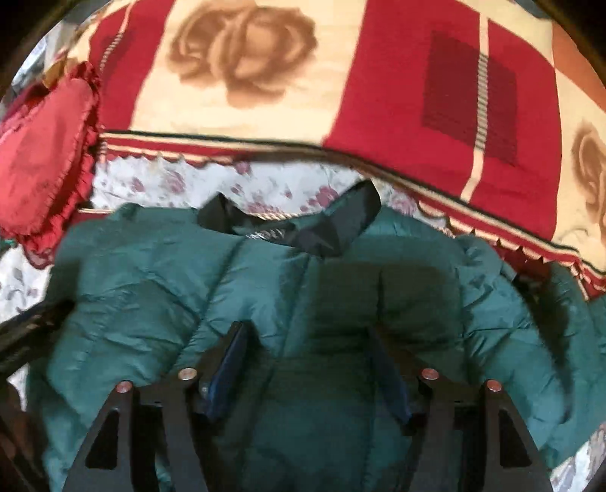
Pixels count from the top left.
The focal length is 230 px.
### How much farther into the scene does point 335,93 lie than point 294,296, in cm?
5.0 centimetres.

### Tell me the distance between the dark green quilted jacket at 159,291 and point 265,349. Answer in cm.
6.6 centimetres.

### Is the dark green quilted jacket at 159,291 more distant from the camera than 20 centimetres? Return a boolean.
False

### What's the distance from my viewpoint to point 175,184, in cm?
23.5 centimetres.

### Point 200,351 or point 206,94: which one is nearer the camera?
Point 200,351.

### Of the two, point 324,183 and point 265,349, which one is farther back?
Point 324,183.

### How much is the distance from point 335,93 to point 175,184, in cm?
20.2 centimetres.

